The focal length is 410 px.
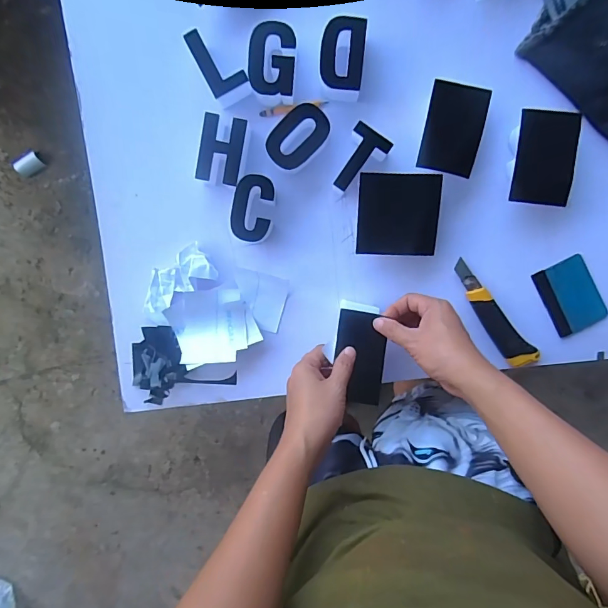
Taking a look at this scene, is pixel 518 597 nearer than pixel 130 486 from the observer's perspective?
Yes

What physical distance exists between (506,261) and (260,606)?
0.493m

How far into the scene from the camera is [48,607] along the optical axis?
142.4cm

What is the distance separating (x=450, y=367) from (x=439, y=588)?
0.204m

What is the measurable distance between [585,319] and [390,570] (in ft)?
1.482

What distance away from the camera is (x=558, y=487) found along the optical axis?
0.344m

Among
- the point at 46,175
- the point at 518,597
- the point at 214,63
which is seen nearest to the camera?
the point at 518,597

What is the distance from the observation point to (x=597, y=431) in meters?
1.292

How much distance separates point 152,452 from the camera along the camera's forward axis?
4.513 ft

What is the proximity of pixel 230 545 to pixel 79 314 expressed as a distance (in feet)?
3.979

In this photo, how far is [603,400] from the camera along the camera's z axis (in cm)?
127.0

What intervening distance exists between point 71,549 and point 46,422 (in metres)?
0.448

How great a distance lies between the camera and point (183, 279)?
56.8 centimetres

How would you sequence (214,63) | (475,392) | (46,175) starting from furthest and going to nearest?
(46,175) → (214,63) → (475,392)

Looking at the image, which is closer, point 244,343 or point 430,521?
point 430,521

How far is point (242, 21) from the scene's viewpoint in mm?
535

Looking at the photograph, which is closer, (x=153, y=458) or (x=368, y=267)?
(x=368, y=267)

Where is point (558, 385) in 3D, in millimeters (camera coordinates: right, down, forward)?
(814, 262, 1322)

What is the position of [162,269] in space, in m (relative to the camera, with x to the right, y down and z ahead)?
(-0.194, -0.047, 0.565)

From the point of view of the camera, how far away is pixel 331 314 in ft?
1.889

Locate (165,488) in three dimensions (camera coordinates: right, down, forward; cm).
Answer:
(-46.4, 62.0, 138.7)

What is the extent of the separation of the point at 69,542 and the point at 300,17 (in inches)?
65.79

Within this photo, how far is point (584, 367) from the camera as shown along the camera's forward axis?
1279 mm
